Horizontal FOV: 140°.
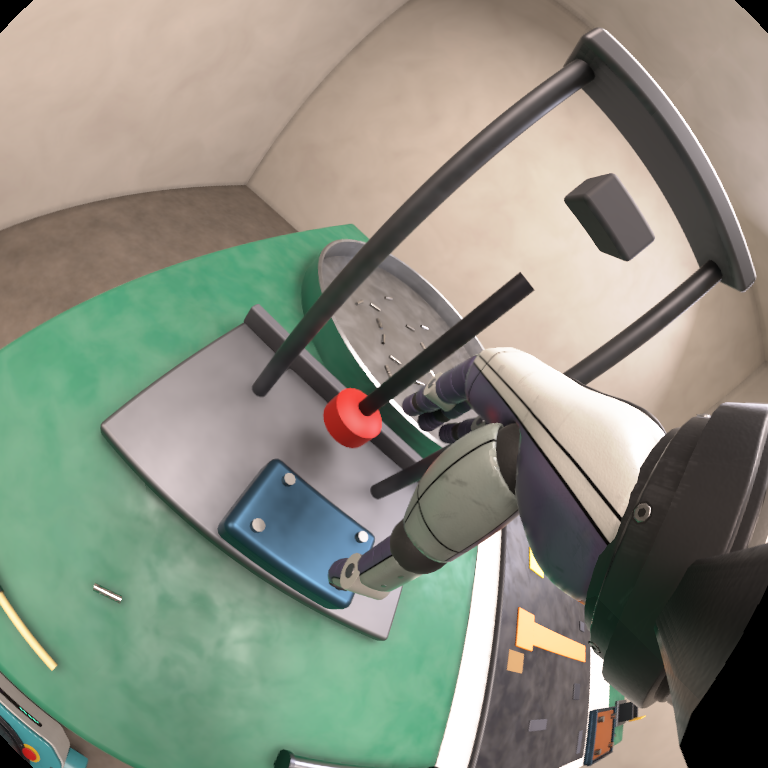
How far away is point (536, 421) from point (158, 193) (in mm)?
2278

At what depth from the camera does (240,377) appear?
0.975 ft

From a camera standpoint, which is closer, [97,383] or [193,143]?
[97,383]

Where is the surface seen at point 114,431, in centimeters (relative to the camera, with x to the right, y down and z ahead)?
(-20.9, 3.7, 17.8)

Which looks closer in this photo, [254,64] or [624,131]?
[624,131]

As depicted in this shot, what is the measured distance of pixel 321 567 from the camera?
20.8cm

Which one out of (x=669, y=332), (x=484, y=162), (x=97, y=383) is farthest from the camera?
(x=669, y=332)

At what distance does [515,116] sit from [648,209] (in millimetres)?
2472

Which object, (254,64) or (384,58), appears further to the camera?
(384,58)

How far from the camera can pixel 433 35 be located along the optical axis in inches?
46.60

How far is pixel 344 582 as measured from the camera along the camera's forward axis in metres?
0.109

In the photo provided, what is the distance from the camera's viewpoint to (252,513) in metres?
0.198

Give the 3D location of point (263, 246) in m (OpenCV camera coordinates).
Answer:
(-0.210, -0.239, 0.483)

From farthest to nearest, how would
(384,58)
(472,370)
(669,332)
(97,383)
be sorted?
(669,332), (384,58), (97,383), (472,370)

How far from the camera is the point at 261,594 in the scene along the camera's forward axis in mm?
206

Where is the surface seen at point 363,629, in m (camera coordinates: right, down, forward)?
(-0.019, 0.226, 0.226)

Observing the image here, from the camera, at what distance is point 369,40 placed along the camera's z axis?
4.225 feet

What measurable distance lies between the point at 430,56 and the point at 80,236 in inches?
94.05

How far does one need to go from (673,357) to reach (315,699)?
307.8 cm

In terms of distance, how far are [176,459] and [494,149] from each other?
12.41 inches

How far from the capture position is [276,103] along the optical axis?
148.2cm

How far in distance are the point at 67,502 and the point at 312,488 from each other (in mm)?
207

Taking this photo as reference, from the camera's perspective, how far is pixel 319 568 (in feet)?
0.678
